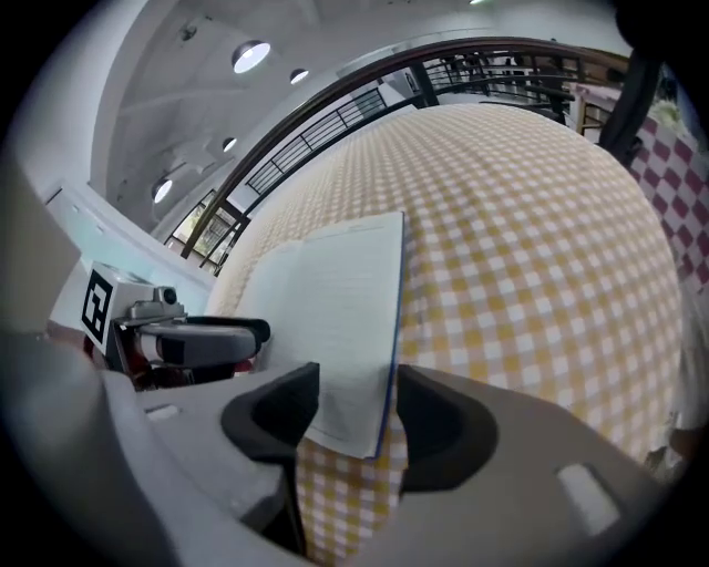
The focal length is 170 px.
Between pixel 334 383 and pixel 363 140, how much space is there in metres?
0.587

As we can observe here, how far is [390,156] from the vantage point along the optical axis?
0.862 ft

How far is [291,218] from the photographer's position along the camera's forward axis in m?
0.342

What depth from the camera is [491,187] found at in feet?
0.421

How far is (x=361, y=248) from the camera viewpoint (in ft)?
0.537

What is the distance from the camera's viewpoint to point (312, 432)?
0.333 ft

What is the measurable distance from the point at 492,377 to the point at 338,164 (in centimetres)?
49.3

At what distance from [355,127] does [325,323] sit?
98.9 centimetres

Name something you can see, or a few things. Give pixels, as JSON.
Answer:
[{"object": "dark railing", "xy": [332, 115]}]

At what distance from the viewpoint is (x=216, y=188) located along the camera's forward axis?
4.803 metres

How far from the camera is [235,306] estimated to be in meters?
0.286

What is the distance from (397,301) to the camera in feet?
0.404

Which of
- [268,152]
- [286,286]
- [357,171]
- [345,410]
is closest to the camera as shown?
[345,410]

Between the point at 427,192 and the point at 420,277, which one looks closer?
the point at 420,277

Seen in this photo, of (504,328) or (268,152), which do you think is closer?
(504,328)

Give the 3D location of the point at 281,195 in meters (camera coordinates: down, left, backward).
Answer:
(-0.312, 0.269, -0.539)

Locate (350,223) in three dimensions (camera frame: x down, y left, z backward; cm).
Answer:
(-6.9, 0.6, -19.1)
